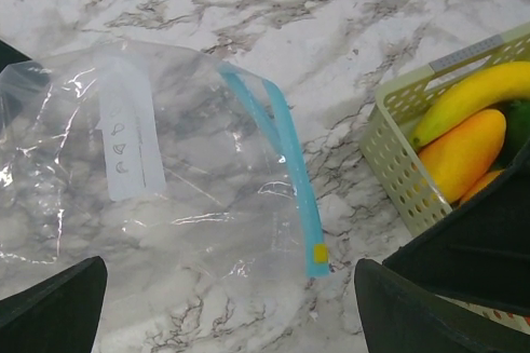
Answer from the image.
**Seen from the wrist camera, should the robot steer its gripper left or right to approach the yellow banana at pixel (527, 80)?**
right

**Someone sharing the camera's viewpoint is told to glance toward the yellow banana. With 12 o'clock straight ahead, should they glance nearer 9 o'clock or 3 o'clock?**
3 o'clock

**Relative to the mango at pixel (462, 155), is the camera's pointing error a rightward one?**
no

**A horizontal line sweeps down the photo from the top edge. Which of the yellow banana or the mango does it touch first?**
the yellow banana

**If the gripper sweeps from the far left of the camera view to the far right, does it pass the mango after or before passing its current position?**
after

